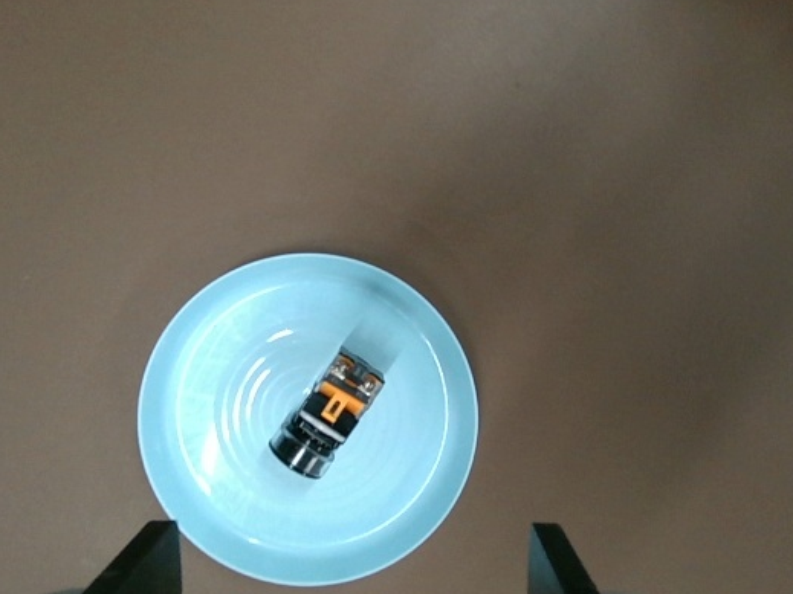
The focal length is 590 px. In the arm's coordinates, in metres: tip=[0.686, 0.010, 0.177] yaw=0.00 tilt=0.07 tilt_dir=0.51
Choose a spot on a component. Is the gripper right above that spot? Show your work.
Component: at (318, 428)
Going straight down, the gripper lands at: (357, 423)
Error right in the picture ≈ -0.020 m
Error up in the picture ≈ 0.006 m
Picture right, in the arm's axes = (cos(yaw), sin(yaw)) = (cos(0.00), sin(0.00)) = (1.000, 0.000)
Picture up, in the arm's axes = (-sin(yaw), cos(yaw)) = (0.000, 1.000)
Move = error right · picture right + error up · picture up = -0.020 · (1.000, 0.000) + 0.006 · (0.000, 1.000) = (-0.020, 0.006) m
Target = tip + move = (0.686, 0.010) + (-0.020, 0.006) = (0.666, 0.016) m
Distance to move = √((-0.020)² + 0.006²) = 0.021 m
Lined up (within 0.02 m)? 0.021 ≥ 0.02, so no
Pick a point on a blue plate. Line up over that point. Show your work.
Blue plate: at (243, 351)
Going straight down, the gripper lands at: (357, 423)
Error right in the picture ≈ -0.063 m
Error up in the picture ≈ 0.043 m
Picture right, in the arm's axes = (cos(yaw), sin(yaw)) = (cos(0.00), sin(0.00)) = (1.000, 0.000)
Picture up, in the arm's axes = (-sin(yaw), cos(yaw)) = (0.000, 1.000)
Move = error right · picture right + error up · picture up = -0.063 · (1.000, 0.000) + 0.043 · (0.000, 1.000) = (-0.063, 0.043) m
Target = tip + move = (0.686, 0.010) + (-0.063, 0.043) = (0.623, 0.053) m
Distance to move = √((-0.063)² + 0.043²) = 0.076 m
Already lined up (within 0.02 m)? 0.076 ≥ 0.02, so no
